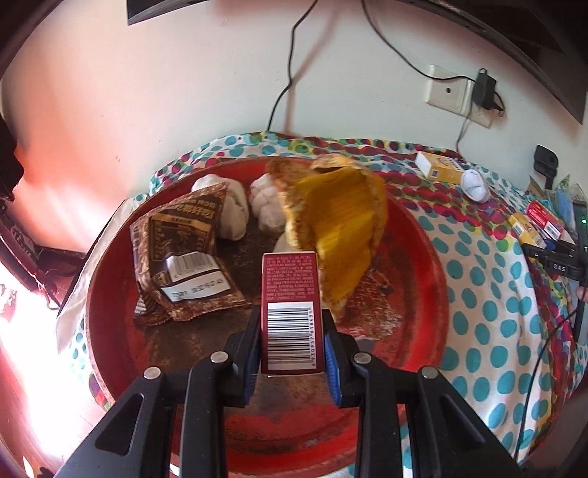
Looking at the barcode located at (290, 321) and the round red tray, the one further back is the round red tray.
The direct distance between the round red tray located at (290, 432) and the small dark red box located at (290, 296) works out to 10.6 cm.
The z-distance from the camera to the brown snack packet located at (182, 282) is 14.0 cm.
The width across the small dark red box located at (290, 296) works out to 2.7 cm.
